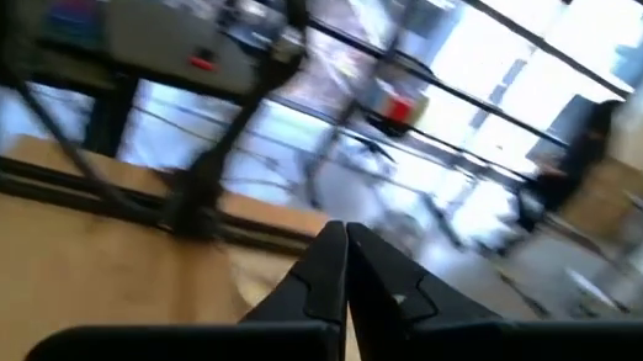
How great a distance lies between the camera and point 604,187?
3.93 metres

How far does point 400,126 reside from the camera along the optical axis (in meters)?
2.54

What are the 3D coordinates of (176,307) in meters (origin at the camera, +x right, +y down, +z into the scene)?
(-0.238, 0.208, 0.656)

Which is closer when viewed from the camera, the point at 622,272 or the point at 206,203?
the point at 206,203

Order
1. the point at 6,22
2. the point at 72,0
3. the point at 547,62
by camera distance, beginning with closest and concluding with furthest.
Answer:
the point at 6,22 < the point at 72,0 < the point at 547,62

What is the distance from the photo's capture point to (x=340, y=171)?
11.515 feet

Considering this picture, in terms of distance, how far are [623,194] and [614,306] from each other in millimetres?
1201

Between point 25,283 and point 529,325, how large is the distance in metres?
0.71

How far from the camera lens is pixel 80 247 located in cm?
65.9

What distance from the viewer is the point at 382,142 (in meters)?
4.06

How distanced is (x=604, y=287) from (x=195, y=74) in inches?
152.22

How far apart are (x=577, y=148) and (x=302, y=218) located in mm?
3807

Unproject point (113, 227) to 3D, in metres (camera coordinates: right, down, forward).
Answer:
(-0.382, 0.086, 0.725)

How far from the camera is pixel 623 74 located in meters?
4.19

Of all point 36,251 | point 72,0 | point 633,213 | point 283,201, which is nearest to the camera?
point 36,251

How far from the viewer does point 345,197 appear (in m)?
3.18

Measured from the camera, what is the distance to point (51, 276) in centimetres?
59.5

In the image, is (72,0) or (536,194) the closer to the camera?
(72,0)

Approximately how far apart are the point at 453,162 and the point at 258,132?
2.11 m

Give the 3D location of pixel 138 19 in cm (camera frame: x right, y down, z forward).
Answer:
(-57.1, -50.3, 121.1)

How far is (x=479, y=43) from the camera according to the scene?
12.945 ft

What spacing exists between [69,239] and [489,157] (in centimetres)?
415.6
